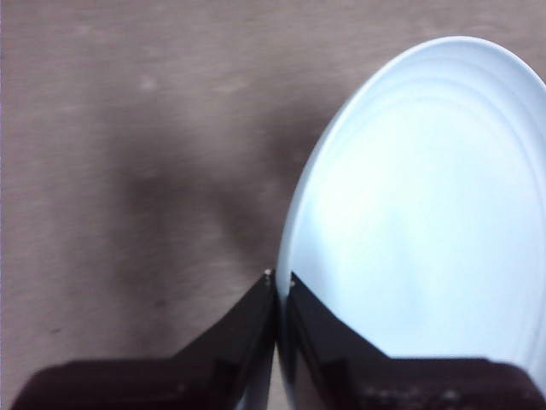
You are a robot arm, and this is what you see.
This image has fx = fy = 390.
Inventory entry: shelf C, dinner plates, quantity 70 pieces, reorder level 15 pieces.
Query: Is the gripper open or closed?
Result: The gripper is closed on the rim of something.
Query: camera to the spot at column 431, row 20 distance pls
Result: about 46.3 cm
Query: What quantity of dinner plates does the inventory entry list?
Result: 70 pieces
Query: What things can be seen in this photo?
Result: A white plate, dark gripper fingers, a brownish-grey surface
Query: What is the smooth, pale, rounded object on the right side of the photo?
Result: It looks like a white plate or shallow dish.
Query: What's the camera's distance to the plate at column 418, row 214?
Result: about 18.5 cm
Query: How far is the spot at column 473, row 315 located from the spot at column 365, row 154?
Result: about 10.8 cm
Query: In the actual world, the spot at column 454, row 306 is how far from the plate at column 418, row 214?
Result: about 5.3 cm
